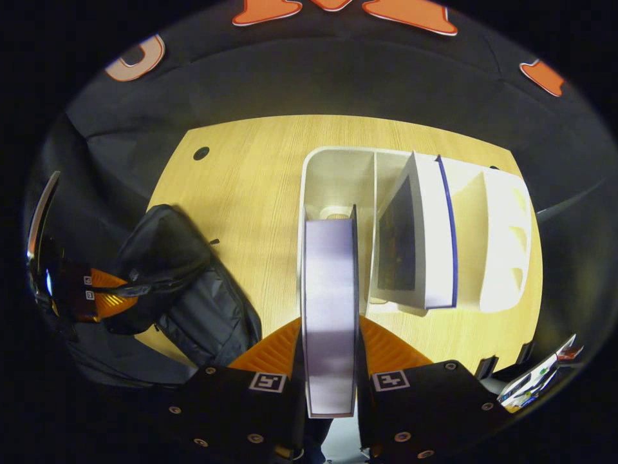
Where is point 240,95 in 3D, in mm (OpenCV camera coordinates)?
(-179, -383, 384)

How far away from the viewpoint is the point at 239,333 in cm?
31.1

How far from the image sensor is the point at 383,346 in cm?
9.1

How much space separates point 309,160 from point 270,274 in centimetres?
24.8

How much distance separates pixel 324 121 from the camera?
47.8cm

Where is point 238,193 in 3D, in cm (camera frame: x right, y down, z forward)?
(-16.1, -10.0, 44.2)

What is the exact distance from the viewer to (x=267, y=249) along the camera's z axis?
0.39 metres

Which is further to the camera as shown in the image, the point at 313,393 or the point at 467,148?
the point at 467,148

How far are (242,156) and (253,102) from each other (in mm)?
170

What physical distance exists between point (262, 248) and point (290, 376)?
33.8cm

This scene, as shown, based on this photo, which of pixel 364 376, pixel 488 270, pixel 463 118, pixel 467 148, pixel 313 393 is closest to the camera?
pixel 364 376

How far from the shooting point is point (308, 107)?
1.428ft

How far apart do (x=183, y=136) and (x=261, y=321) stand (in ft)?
2.35

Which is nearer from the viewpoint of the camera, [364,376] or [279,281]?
[364,376]

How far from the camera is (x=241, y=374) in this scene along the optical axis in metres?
0.06

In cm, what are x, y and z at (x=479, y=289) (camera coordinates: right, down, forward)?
(22.5, 8.6, 19.5)

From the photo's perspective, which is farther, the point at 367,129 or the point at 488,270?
the point at 367,129

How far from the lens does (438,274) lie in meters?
0.13

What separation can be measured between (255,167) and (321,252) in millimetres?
402

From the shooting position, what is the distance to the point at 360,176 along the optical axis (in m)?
0.28

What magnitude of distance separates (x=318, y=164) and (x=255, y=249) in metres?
0.23

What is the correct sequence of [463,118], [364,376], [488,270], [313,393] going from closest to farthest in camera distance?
[364,376] → [313,393] → [488,270] → [463,118]

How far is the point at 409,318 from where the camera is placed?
1.028 ft
